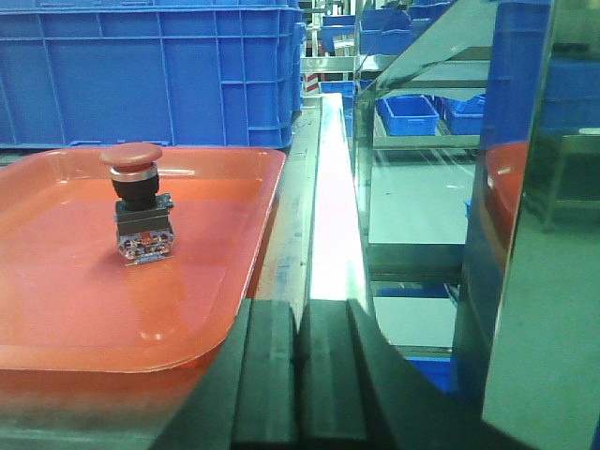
Q1. Is the red button located at (136, 202) nearer than 22cm to the camera or not? Answer yes or no.
A1. no

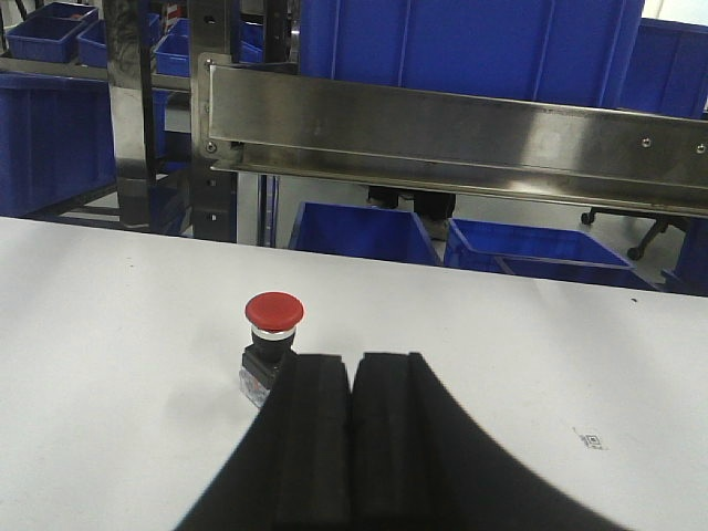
Q2. Is the steel rail located at (443, 137) nearer than 100cm to the camera or not? Answer yes or no.
A2. yes

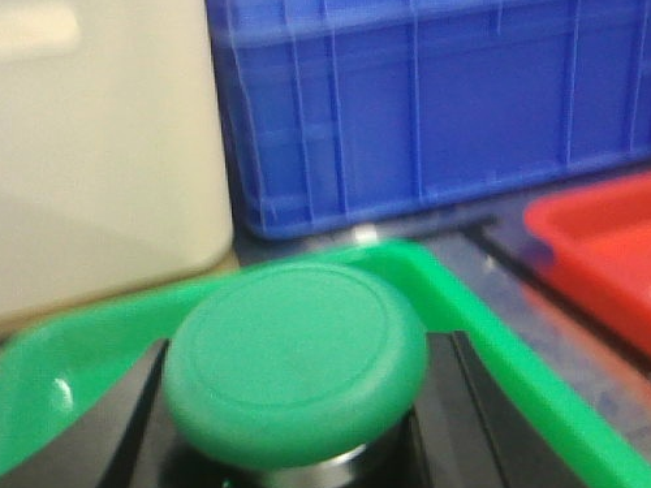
Q3. Is the green tray located at (481, 323) nearer than 69cm to the camera or not? Answer yes or no.
A3. yes

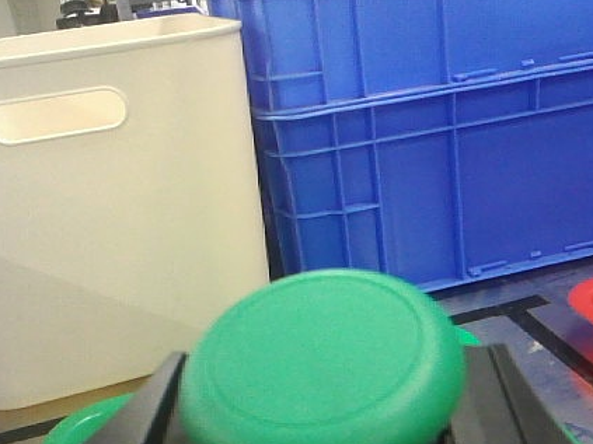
Q4. Is the spot at pixel (262, 34) nearer than 95cm to the camera or not? Answer yes or no.
A4. yes

